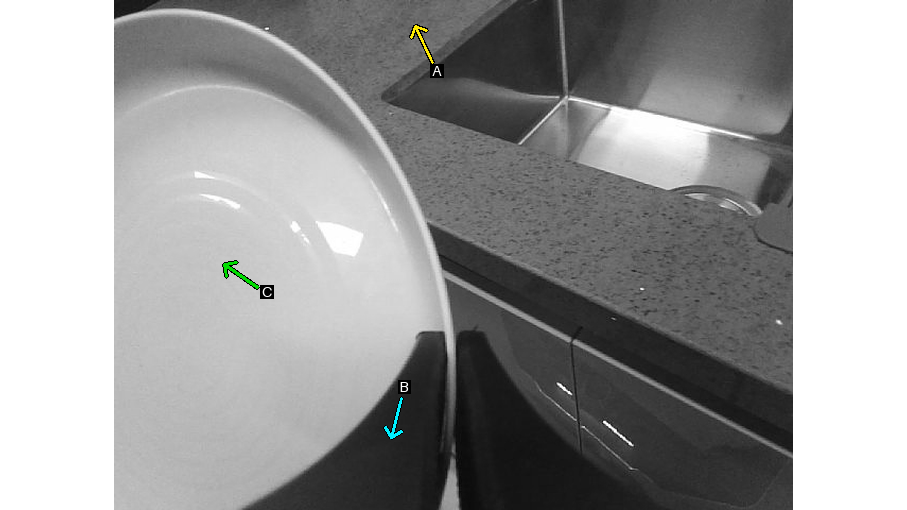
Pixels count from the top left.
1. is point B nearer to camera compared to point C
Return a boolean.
True
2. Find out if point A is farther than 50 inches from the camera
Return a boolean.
False
